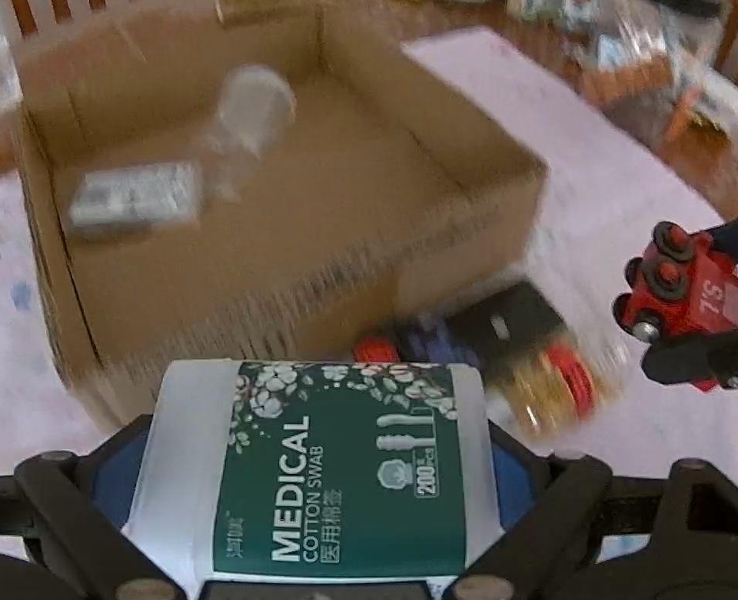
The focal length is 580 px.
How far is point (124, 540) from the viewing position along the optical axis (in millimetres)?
68

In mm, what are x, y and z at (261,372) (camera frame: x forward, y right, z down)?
(135, -25, 17)

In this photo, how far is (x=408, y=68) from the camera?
1.165ft

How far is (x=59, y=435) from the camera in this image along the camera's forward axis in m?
0.26

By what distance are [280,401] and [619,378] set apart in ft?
0.76

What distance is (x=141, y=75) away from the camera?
364 mm

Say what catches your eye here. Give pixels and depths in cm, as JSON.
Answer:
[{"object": "capsule bottle", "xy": [553, 388], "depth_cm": 24.6}, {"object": "train", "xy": [687, 296], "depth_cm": 17.8}, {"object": "white cotton swab box", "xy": [322, 465], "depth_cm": 12.0}, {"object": "open cardboard box", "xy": [476, 227], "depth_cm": 27.5}]

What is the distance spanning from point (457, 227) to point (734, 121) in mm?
368

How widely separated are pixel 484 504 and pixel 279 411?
0.05 meters

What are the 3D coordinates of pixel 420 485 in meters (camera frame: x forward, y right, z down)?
(0.119, 0.011, 0.040)

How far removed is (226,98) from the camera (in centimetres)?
33.9

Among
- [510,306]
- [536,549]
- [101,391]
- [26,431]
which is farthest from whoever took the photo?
[510,306]

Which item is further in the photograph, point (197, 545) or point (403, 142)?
point (403, 142)

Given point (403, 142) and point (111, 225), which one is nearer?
point (111, 225)

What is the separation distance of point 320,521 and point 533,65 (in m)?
0.50

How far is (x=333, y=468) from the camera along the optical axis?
4.74 inches

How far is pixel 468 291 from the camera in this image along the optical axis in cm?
31.9

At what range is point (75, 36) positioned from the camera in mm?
536
